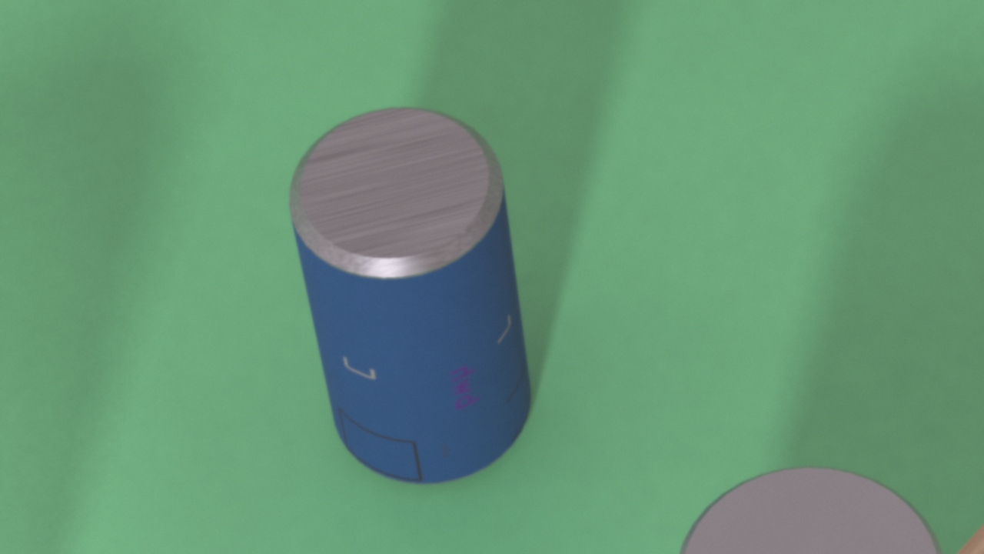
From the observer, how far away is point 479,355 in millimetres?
1145

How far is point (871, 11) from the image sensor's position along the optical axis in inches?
51.17

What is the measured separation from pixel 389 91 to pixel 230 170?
0.211 feet

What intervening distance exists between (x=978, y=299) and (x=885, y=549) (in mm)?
248

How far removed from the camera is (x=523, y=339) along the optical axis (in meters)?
1.18

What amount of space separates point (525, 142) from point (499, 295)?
0.15 metres

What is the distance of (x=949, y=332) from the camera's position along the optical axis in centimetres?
121.4

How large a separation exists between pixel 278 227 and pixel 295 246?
11mm

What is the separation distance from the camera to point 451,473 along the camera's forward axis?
118.7 cm

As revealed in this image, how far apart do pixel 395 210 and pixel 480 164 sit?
0.03 meters

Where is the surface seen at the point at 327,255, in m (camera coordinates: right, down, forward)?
(-0.050, -0.006, 1.105)

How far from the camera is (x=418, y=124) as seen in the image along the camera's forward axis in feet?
3.70

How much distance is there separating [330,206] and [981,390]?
235 mm

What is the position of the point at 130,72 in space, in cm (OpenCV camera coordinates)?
(-13.0, -7.3, 131.2)

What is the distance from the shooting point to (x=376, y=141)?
1126 millimetres

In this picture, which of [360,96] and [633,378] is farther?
[360,96]

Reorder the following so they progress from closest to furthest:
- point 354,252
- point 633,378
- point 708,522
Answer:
1. point 708,522
2. point 354,252
3. point 633,378

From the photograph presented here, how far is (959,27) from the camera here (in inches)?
50.86

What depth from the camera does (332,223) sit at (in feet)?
3.64

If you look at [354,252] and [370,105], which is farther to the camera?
[370,105]

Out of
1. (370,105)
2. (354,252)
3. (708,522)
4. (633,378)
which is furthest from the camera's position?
(370,105)

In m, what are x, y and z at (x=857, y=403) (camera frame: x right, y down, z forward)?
(0.120, 0.042, 1.200)

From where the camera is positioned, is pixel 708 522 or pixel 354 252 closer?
pixel 708 522
